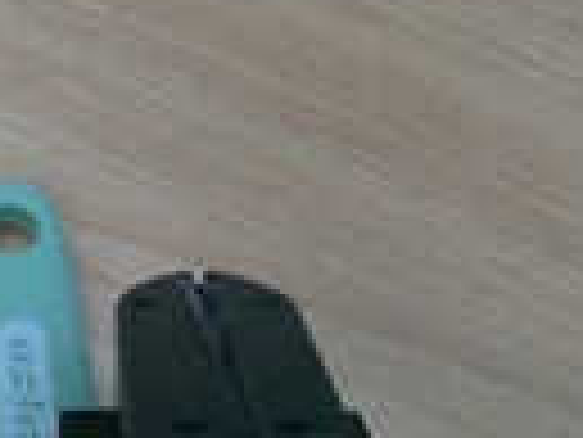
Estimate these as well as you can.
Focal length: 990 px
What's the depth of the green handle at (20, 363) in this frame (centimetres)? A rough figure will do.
Roughly 12 cm from the viewpoint.
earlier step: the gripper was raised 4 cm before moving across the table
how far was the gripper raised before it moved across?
4 cm
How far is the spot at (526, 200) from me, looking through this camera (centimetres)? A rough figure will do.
Close to 15 cm.
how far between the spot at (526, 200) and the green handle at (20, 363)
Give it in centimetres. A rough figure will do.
I get 8 cm.
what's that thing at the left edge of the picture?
it's a teal handle-like object with a rounded end, a hole in it and a pale label.
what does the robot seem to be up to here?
the gripper is over a wooden surface with its jaws nearly shut, but it's not clear what the task is.
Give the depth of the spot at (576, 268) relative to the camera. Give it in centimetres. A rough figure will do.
About 15 cm.
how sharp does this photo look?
pretty blurry and low-res
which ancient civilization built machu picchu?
the inca built machu picchu in the 15th century.
